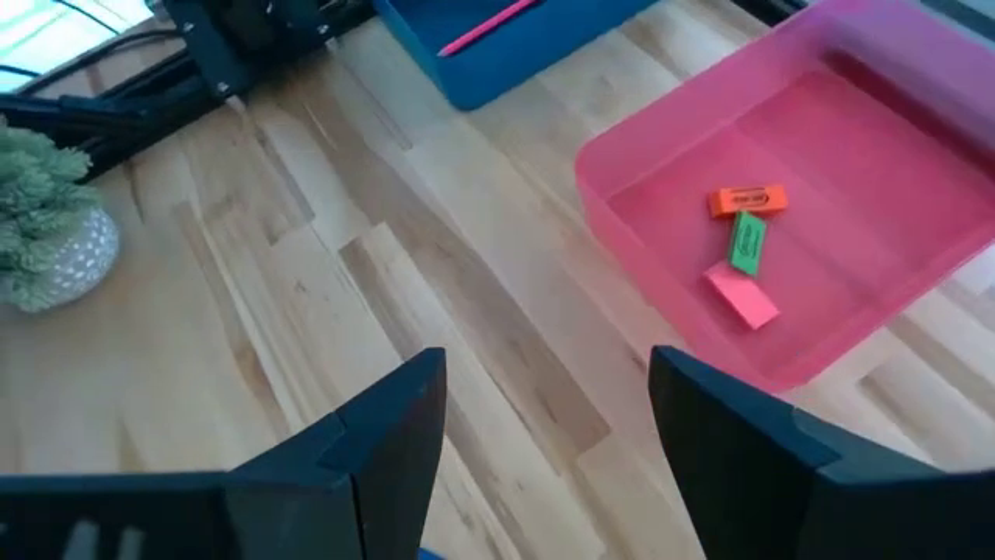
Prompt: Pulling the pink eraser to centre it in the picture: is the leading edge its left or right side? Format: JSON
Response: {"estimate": "left"}

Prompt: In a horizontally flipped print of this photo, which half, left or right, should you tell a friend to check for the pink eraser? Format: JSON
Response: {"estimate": "left"}

